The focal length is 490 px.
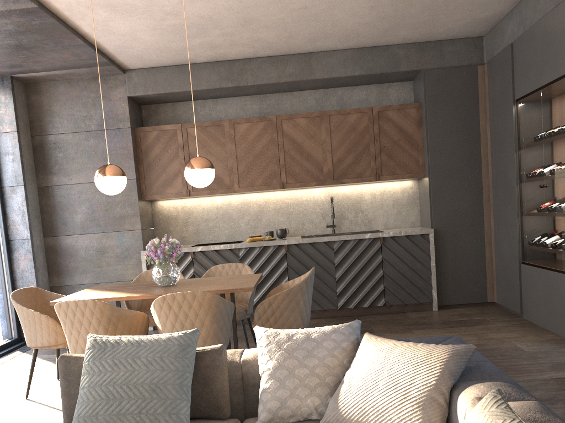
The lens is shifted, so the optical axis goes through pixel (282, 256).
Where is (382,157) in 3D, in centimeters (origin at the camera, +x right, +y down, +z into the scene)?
(118, -116, 574)

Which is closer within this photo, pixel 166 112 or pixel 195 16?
pixel 195 16

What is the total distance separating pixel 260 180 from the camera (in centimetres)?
582

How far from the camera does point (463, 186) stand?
5574 millimetres

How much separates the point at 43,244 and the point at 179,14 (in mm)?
3201

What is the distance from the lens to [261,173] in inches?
229

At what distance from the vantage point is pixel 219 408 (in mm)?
2201

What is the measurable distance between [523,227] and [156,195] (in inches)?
160

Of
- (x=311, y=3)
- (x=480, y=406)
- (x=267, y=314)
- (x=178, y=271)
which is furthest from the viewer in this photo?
(x=311, y=3)

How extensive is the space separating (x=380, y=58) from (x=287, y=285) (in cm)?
309

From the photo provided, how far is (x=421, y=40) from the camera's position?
5421 mm

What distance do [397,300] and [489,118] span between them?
2.28 m

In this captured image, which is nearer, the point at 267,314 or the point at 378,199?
the point at 267,314

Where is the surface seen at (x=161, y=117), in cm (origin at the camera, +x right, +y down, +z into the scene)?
(-152, -175, 614)

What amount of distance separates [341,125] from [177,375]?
434 cm

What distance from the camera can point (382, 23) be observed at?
15.8ft

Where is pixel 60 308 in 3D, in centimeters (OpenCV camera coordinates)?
(-139, 33, 306)

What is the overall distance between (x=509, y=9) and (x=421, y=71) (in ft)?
3.56

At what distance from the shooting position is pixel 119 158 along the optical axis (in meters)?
5.72

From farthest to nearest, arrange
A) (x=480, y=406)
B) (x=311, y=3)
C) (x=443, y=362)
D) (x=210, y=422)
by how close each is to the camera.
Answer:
(x=311, y=3) > (x=210, y=422) > (x=443, y=362) > (x=480, y=406)

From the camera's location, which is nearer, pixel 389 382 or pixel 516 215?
pixel 389 382

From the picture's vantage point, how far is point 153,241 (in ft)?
12.4

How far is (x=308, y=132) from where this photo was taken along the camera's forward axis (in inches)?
226
